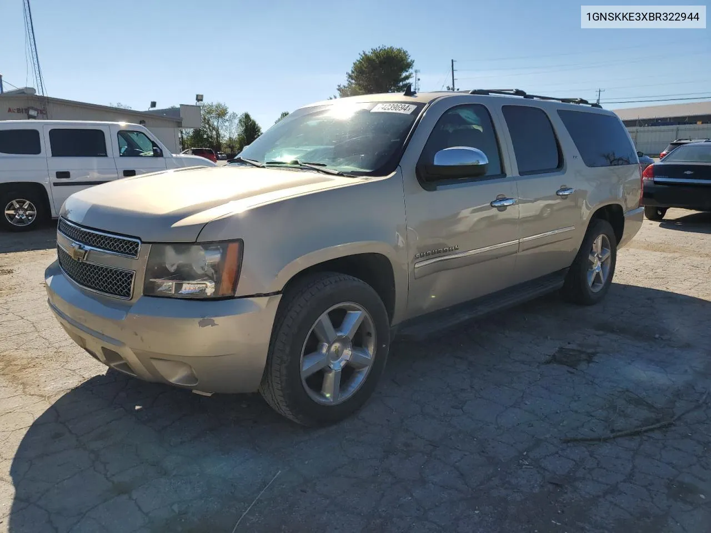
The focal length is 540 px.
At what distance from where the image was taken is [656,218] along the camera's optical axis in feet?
36.8

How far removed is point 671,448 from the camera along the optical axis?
2.86 meters

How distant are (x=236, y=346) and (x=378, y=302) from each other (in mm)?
897

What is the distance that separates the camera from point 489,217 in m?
3.75

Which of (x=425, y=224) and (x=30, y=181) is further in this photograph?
(x=30, y=181)

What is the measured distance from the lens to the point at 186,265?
2490mm

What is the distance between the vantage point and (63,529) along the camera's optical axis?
220 cm

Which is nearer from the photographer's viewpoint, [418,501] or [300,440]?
[418,501]

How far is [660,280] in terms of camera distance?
632 centimetres

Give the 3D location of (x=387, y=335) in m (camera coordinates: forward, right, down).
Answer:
(3.20, 0.19, 0.41)

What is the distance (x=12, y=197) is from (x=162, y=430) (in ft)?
26.7

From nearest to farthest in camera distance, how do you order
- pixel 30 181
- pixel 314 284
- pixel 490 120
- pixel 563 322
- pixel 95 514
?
1. pixel 95 514
2. pixel 314 284
3. pixel 490 120
4. pixel 563 322
5. pixel 30 181

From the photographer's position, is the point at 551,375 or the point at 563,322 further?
the point at 563,322

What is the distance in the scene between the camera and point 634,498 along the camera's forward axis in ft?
8.05

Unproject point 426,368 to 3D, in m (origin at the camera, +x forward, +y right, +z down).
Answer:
(3.85, 0.51, 0.73)

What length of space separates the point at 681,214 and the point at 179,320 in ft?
42.1

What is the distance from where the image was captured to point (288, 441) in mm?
2883

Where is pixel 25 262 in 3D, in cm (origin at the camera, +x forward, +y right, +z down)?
(698, -429, -5)

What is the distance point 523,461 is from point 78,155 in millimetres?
9530

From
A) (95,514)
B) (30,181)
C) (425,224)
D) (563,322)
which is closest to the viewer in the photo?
(95,514)

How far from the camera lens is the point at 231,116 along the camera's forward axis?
6962 centimetres

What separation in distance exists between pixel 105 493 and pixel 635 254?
754 cm

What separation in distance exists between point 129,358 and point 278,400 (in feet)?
2.51
